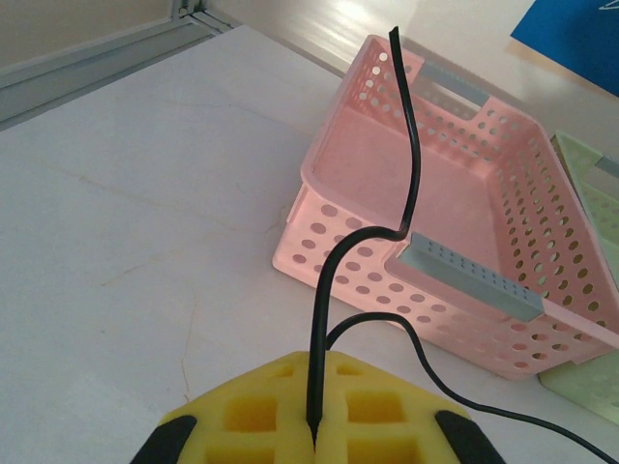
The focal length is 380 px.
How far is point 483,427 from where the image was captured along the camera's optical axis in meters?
0.23

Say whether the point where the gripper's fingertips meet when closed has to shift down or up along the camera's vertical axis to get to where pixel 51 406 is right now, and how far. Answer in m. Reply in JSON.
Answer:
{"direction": "down", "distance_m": 0.040}

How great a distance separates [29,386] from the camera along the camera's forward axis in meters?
0.16

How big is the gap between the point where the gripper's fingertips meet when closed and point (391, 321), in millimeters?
164

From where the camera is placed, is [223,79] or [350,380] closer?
[350,380]

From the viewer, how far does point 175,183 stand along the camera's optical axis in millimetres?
269

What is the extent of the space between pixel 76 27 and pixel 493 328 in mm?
470

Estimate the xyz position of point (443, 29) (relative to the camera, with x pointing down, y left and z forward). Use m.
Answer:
(-0.246, -0.163, 0.460)

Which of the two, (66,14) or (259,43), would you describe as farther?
(259,43)

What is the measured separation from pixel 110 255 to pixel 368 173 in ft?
0.77

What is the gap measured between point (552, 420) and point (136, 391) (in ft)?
0.86

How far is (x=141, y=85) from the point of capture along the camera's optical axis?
1.077 feet

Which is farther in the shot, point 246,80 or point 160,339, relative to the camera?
point 246,80

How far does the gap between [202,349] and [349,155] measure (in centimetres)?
24.0

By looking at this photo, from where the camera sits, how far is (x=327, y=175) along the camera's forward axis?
0.34 metres

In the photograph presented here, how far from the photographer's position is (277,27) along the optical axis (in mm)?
523

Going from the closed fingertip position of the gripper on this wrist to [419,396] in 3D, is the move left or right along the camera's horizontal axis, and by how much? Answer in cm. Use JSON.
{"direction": "right", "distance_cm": 1.8}

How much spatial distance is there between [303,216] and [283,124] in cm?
19.2

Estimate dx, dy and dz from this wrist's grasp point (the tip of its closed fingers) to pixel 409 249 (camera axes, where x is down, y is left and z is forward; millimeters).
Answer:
(-26, -48, 94)

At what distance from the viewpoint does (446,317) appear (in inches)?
9.11

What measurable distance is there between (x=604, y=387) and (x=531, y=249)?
11.2 cm

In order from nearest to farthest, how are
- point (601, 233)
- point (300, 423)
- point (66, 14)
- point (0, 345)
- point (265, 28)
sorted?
point (300, 423) → point (0, 345) → point (66, 14) → point (601, 233) → point (265, 28)

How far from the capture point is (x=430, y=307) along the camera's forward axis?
0.751ft

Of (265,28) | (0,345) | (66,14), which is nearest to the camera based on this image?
(0,345)

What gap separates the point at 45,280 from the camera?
0.19 meters

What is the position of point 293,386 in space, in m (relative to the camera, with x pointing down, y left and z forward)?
(0.030, 0.003, 0.074)

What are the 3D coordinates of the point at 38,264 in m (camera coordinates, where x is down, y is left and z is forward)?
(0.017, 0.143, 0.198)
